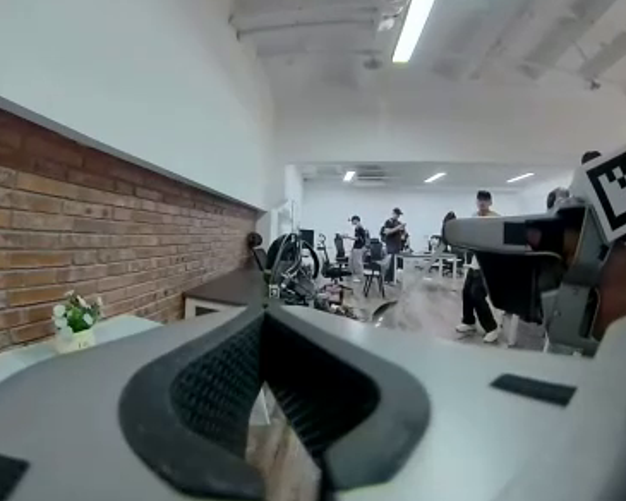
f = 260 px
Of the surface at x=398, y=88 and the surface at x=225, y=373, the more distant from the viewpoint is the surface at x=398, y=88.
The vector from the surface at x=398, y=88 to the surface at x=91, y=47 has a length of 143.6 in.
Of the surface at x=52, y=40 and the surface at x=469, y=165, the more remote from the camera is the surface at x=469, y=165.
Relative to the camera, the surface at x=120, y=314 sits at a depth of 37.8 in.
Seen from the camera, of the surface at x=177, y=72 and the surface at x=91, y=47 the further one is the surface at x=177, y=72.
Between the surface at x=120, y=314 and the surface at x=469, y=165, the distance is 164.2 in.
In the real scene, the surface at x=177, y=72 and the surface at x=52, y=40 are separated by 26.9 in, point to point.
